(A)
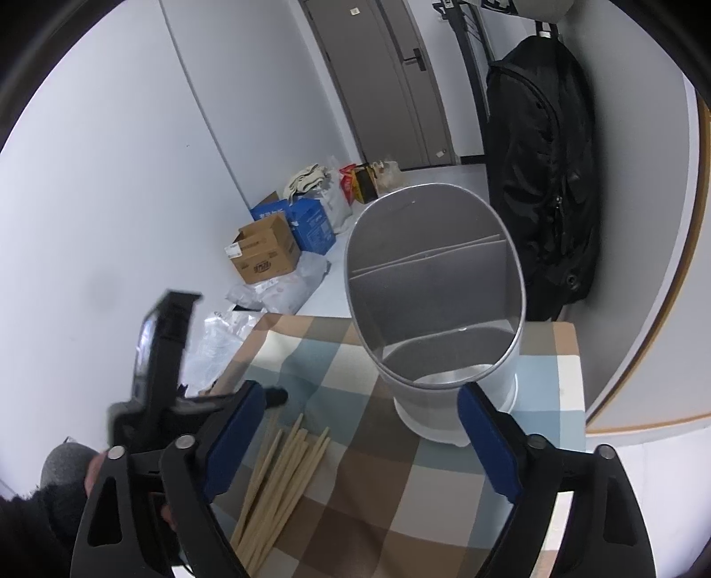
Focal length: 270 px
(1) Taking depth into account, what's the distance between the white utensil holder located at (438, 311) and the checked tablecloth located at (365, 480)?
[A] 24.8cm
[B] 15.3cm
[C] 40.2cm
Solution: [B]
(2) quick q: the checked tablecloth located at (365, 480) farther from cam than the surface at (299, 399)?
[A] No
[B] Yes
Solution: [A]
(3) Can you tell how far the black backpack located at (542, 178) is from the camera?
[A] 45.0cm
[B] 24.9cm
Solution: [B]
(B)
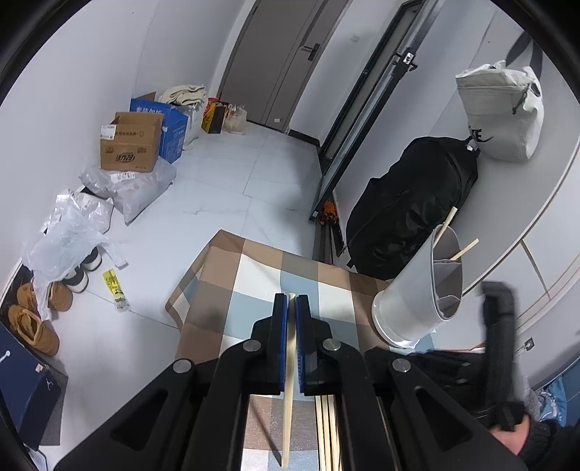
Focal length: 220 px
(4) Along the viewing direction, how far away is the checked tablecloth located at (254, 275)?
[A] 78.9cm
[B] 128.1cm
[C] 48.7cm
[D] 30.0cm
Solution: [D]
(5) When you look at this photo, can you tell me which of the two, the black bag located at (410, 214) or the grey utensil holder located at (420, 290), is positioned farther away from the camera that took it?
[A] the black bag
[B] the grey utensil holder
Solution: [A]
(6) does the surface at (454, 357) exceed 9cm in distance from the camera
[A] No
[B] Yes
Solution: [B]
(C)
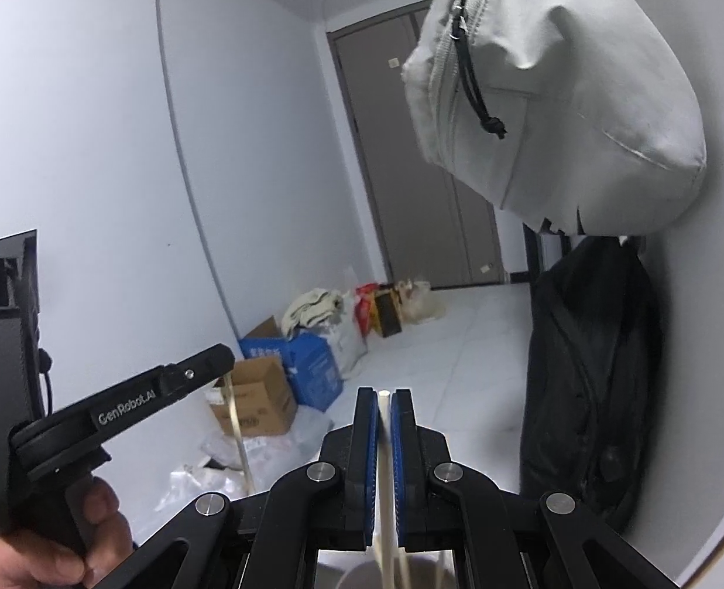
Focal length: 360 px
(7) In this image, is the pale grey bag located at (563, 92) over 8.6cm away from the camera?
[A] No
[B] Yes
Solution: [B]
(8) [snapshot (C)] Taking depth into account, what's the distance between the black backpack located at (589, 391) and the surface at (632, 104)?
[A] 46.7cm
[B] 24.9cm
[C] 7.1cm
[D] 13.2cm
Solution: [B]
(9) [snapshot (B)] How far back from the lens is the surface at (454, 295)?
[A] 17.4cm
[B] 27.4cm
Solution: [B]
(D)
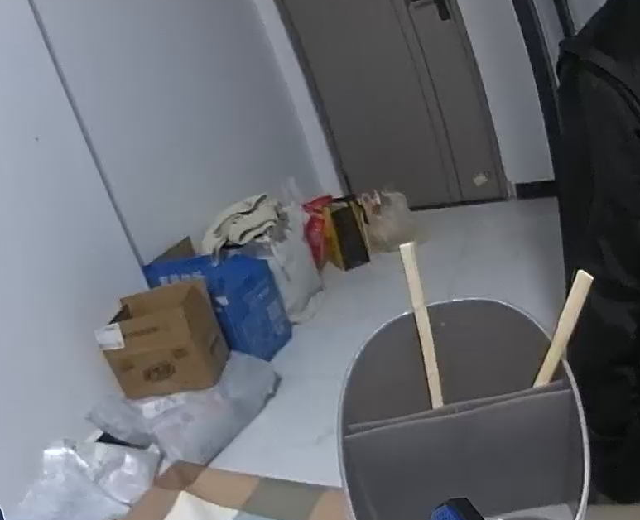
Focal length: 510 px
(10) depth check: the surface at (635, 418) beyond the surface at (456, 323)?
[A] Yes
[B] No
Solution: [A]
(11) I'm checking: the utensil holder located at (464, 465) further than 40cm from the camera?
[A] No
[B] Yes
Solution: [A]
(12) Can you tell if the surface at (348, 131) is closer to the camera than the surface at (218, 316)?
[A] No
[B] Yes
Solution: [A]
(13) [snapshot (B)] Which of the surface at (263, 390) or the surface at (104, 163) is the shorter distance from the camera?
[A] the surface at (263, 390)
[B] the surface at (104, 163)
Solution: [A]
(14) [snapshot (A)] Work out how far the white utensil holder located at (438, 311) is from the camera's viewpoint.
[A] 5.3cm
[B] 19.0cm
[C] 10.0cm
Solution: [B]
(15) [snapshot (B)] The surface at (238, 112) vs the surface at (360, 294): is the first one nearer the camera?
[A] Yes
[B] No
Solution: [B]
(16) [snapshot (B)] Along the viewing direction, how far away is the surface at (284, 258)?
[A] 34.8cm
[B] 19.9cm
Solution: [A]
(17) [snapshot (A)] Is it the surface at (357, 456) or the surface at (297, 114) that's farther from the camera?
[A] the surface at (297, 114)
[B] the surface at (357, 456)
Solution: [A]
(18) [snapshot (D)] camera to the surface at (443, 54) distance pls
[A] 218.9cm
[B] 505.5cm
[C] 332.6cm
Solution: [A]
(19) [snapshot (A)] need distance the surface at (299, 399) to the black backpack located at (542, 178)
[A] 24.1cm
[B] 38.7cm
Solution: [B]
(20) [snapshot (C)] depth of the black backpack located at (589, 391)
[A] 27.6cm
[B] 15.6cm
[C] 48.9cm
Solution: [A]
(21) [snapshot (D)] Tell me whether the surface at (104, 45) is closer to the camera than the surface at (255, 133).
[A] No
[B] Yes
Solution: [B]
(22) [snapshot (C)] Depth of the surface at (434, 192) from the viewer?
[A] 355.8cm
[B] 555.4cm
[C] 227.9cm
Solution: [C]
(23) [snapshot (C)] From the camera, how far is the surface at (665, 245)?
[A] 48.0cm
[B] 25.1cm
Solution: [B]
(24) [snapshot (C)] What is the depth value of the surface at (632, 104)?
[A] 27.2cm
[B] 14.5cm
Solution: [B]
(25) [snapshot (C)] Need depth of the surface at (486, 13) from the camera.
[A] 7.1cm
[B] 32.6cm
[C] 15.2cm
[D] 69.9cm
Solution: [C]
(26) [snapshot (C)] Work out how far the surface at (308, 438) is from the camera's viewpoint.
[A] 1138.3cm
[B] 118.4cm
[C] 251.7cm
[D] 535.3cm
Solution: [B]
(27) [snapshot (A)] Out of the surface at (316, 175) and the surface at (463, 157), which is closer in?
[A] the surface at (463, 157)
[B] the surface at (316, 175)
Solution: [B]
